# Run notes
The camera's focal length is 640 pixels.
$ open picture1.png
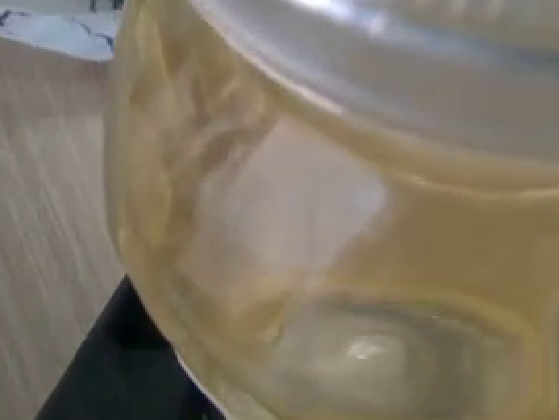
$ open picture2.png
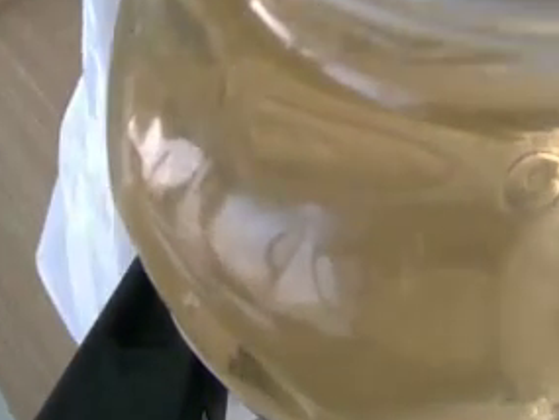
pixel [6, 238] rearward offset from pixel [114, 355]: 343mm
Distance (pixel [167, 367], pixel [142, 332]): 8mm
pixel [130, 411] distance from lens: 80mm
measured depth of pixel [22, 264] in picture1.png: 313mm
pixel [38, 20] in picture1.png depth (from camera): 314mm
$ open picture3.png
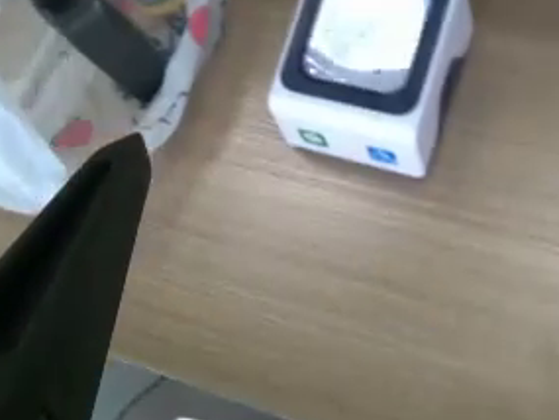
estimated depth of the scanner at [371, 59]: 345mm
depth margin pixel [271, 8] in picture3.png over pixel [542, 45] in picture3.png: 64mm
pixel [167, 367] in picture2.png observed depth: 84mm
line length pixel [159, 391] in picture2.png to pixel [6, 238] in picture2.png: 381mm
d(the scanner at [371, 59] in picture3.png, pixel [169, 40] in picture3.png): 178mm
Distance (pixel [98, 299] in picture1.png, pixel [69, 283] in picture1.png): 15mm
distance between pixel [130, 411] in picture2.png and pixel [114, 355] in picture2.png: 9mm
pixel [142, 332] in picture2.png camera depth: 89mm
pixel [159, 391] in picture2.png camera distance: 81mm
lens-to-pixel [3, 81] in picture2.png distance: 510mm
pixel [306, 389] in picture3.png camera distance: 361mm
